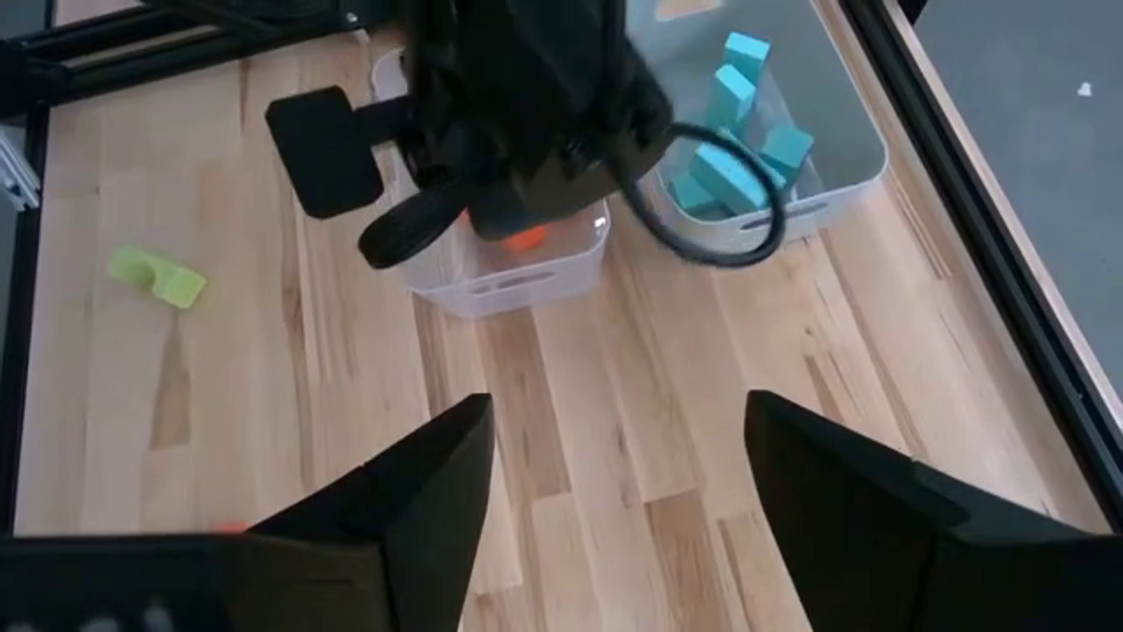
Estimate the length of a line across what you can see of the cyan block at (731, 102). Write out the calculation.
Real size ~ 3.9 cm
Endpoints: (728, 124), (737, 71)
Size in the image = sqrt((737 - 728)**2 + (124 - 71)**2) = 54 px
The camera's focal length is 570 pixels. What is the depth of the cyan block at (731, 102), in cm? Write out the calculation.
Distance from the camera = focal length * real size / size in the image = 570 * 3.9 / 54 = 41.2 cm
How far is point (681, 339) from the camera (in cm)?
41.3
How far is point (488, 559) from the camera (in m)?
0.378
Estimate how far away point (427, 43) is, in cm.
23.3
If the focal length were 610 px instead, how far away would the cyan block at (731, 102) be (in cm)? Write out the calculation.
Distance from the camera = focal length * real size / size in the image = 610 * 3.9 / 54 = 44.1 cm
